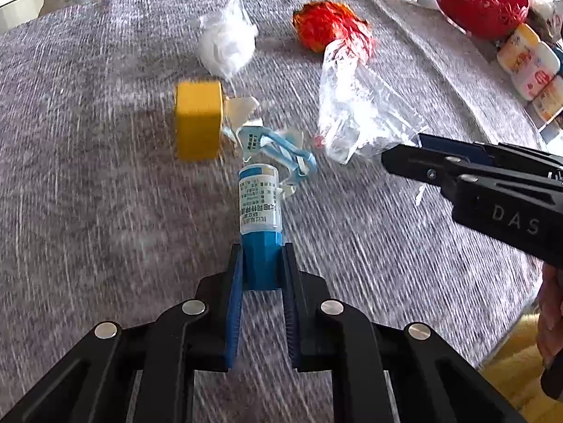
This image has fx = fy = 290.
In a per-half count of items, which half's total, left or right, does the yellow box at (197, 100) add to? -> Left
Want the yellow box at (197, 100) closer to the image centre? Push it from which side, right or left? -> Left
